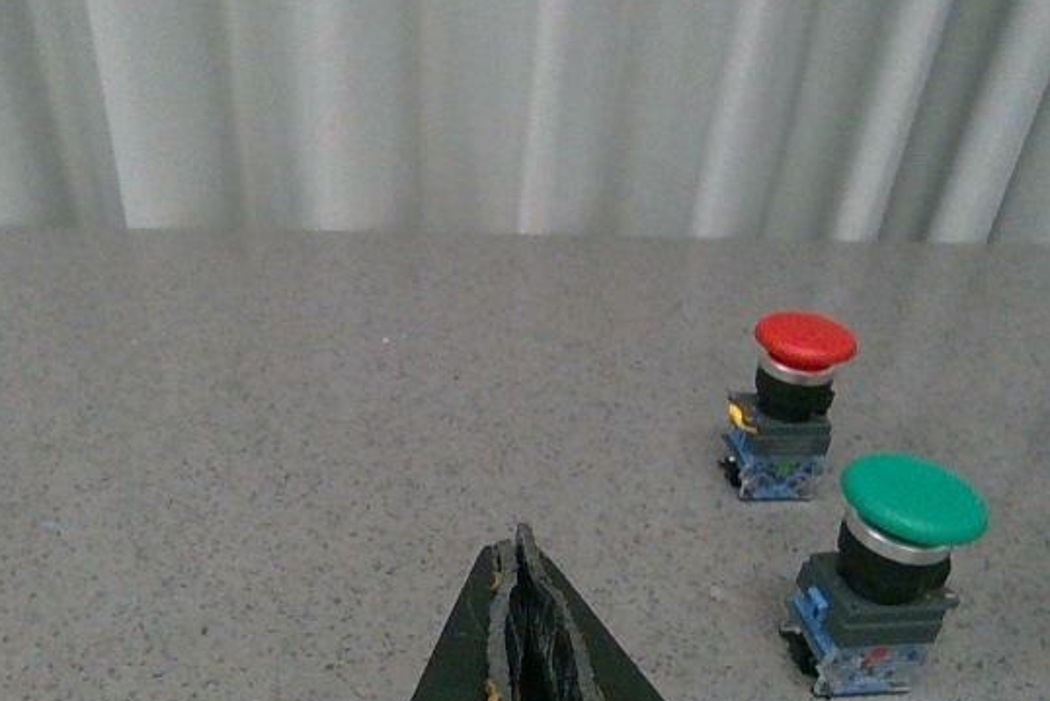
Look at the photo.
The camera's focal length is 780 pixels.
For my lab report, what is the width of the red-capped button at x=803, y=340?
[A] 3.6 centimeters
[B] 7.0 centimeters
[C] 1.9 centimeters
[A]
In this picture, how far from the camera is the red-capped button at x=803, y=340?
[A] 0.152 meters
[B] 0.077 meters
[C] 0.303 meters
[C]
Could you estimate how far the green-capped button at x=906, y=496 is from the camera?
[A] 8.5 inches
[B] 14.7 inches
[A]
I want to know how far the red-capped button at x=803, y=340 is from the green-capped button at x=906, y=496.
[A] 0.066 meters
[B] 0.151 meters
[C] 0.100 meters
[C]
